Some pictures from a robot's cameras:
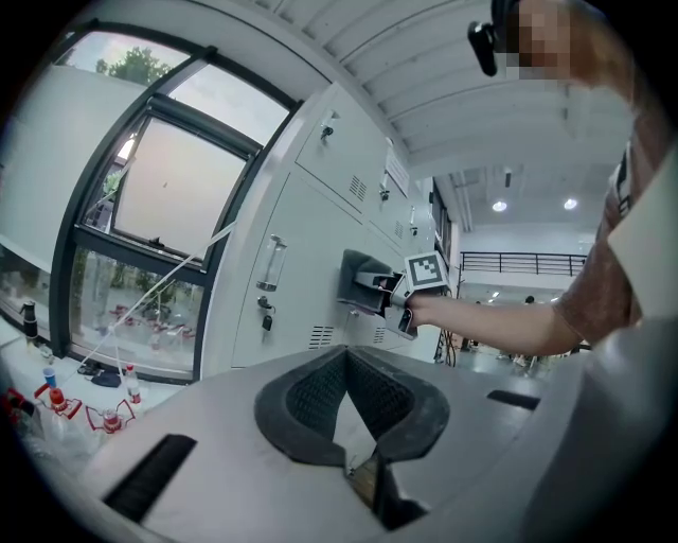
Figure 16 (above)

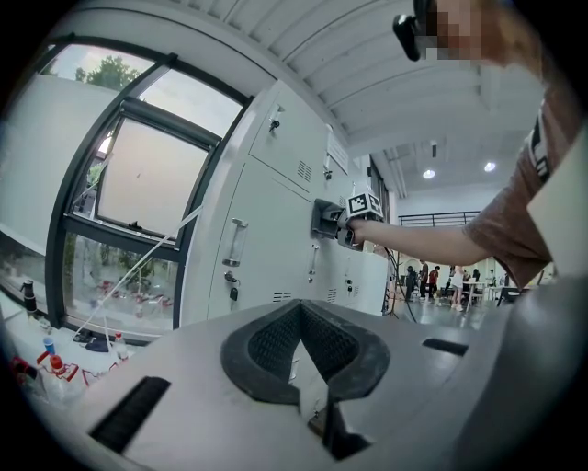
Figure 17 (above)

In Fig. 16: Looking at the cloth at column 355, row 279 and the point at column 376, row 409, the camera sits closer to the point at column 376, row 409.
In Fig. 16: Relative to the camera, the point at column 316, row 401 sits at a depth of 7.2 centimetres.
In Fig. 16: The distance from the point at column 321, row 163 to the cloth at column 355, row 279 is 30.7 centimetres.
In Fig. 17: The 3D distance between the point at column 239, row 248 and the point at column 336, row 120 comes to 196.3 centimetres.
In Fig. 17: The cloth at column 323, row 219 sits 48.7 centimetres from the camera.
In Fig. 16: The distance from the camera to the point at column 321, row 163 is 36.7 centimetres.
